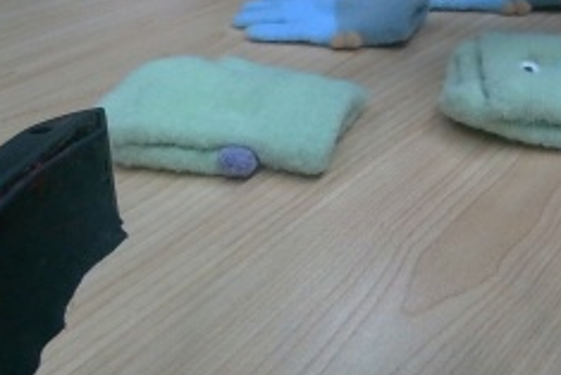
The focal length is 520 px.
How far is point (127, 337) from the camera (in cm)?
15.2
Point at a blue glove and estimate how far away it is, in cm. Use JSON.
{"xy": [333, 17], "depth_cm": 33.1}
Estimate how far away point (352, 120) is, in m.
0.234
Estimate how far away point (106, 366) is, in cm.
14.5
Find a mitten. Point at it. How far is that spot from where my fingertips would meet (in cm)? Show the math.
Where the fingertips would meet: at (363, 147), depth ≈ 11.4 cm
Mitten: at (220, 118), depth ≈ 21.4 cm
Ahead = object depth - fingertip depth = 21.4 - 11.4 = 10.0 cm
Right of the fingertips ≈ -5.0 cm
Down from the fingertips ≈ -0.5 cm
Total distance = √(ahead² + right² + down²) = √(10.0² + (-5.0)² + (-0.5)²) = 11.2 cm
